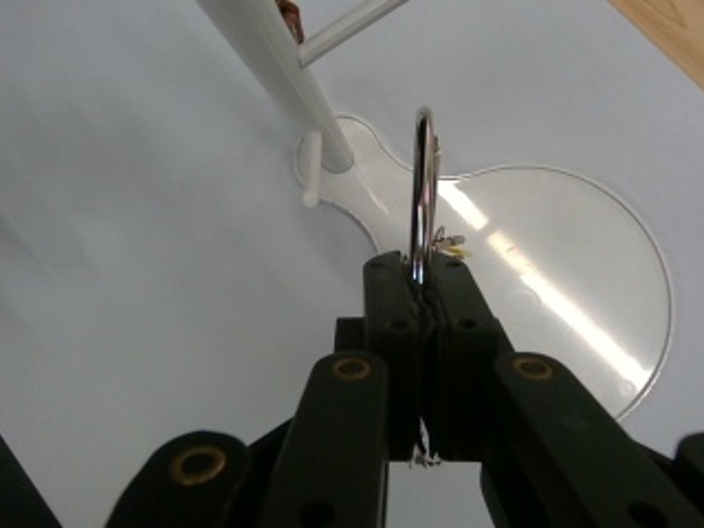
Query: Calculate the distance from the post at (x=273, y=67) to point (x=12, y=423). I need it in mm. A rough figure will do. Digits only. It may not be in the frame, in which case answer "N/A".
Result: 332
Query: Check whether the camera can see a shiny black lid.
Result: no
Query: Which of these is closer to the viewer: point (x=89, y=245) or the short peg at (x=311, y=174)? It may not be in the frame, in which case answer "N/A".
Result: short peg at (x=311, y=174)
